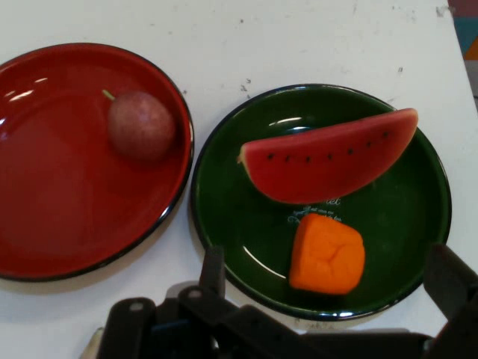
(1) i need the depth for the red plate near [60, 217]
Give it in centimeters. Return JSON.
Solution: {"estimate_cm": 42.4}
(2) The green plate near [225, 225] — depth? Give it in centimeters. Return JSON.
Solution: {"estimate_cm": 41.0}
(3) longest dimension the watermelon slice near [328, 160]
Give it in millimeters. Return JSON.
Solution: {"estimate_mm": 140}
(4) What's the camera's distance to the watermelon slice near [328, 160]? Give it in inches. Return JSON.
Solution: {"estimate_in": 15.0}
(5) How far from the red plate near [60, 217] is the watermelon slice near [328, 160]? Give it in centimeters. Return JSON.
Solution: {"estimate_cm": 25.1}
